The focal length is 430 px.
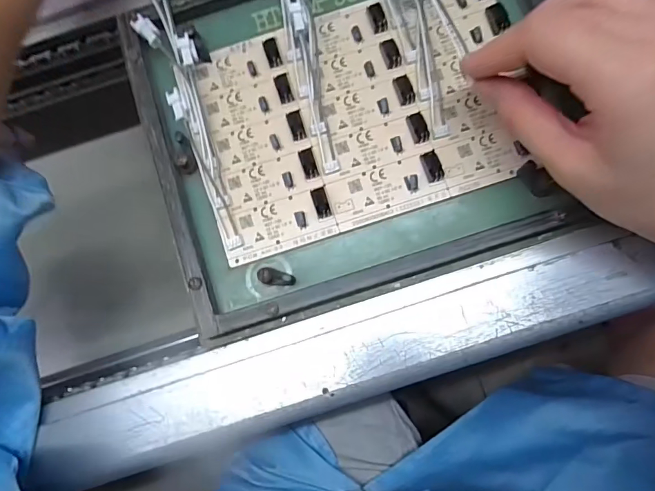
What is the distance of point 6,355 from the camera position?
0.202 m

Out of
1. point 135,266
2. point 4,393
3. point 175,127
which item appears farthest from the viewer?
point 135,266

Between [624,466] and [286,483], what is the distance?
1.111 ft

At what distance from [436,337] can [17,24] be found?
0.246 metres

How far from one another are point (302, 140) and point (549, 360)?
3.065 ft

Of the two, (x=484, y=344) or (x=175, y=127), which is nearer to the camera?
(x=484, y=344)

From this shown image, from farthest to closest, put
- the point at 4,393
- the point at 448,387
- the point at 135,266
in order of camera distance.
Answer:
the point at 448,387, the point at 135,266, the point at 4,393

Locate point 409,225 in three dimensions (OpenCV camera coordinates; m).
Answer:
(0.046, -0.011, 0.245)

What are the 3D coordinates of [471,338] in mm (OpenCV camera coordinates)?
(74, 48, 221)

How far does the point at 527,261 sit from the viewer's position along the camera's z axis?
0.231m

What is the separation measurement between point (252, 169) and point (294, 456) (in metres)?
0.294

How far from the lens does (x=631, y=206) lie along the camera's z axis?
192 millimetres

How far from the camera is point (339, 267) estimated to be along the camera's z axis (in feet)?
0.800

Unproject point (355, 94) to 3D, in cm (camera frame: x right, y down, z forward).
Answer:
(1.6, -8.8, 26.1)

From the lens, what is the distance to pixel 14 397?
213mm

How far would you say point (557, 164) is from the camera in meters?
0.195

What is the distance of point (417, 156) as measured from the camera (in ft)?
0.822

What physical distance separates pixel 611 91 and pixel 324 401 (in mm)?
183

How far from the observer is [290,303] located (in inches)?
9.09

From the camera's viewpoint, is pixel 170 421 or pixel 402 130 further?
pixel 402 130

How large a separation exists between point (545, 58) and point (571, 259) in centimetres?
10.4

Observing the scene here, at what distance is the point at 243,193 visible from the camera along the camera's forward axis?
254mm

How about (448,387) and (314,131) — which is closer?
(314,131)
